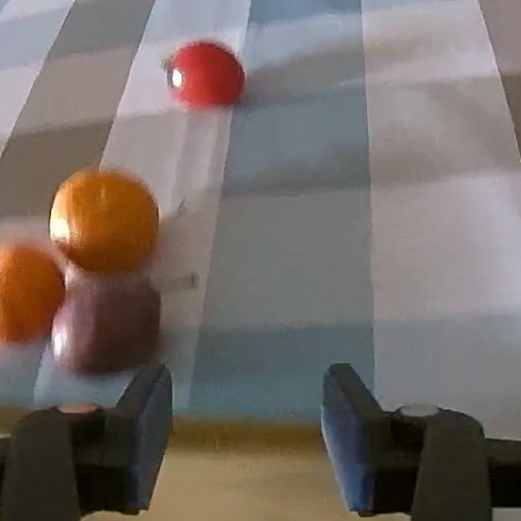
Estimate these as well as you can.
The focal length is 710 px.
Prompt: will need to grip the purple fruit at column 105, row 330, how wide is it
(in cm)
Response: 3.8

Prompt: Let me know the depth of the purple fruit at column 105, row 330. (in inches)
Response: 9.3

